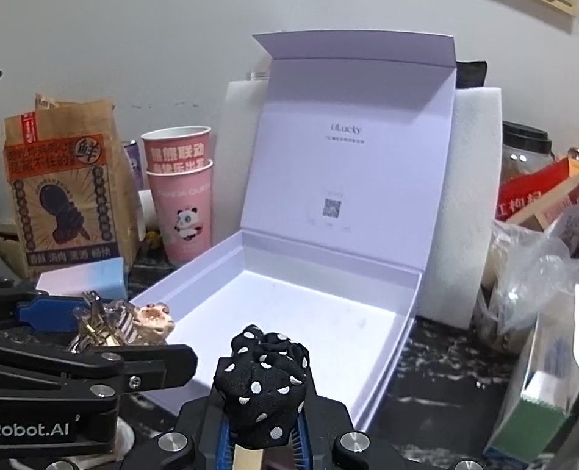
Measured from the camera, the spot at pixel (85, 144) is 0.39 meters away.
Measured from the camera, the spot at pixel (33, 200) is 0.40 meters away.
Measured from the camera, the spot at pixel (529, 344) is 0.26 meters away.
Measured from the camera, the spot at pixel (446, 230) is 0.36 meters away.
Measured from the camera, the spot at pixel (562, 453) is 0.17 meters away.
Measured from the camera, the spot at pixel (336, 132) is 0.41 meters away.
